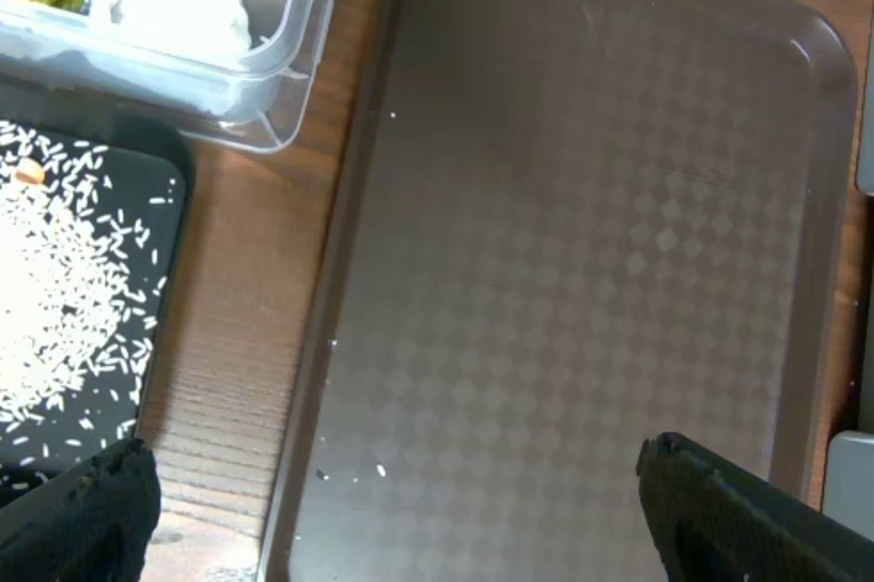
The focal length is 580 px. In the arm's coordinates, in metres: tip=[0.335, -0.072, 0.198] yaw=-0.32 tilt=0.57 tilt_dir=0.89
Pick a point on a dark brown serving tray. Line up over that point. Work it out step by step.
Dark brown serving tray: pixel (578, 275)
Where the gripper would land: (303, 358)
Error right in the picture: about 0.153 m
Error up in the picture: about 0.045 m
Picture right, in the arm's axes = (cos(yaw), sin(yaw)) = (cos(-0.32), sin(-0.32)) = (0.949, -0.315)
Picture up, in the arm's axes = (-sin(yaw), cos(yaw)) = (0.315, 0.949)
Move = error right * picture right + error up * picture up = 0.153 * (0.949, -0.315) + 0.045 * (0.315, 0.949) = (0.159, -0.005) m
Goal = tip + move = (0.335, -0.072) + (0.159, -0.005) = (0.494, -0.077) m
Distance to move = sqrt(0.159^2 + (-0.005)^2) = 0.159 m
Lined up before the move (within 0.02 m)? 0.159 >= 0.02, so no
